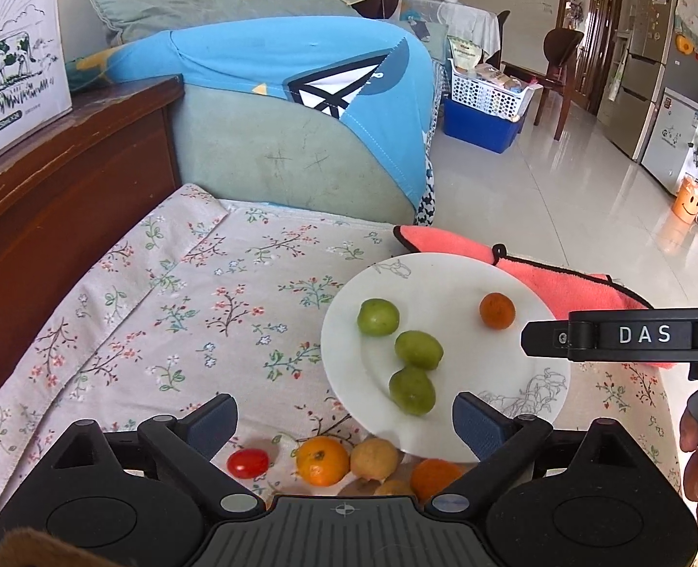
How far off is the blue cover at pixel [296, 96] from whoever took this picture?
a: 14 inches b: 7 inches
a

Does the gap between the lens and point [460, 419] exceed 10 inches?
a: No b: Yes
a

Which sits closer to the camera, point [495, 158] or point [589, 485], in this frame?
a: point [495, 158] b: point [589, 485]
b

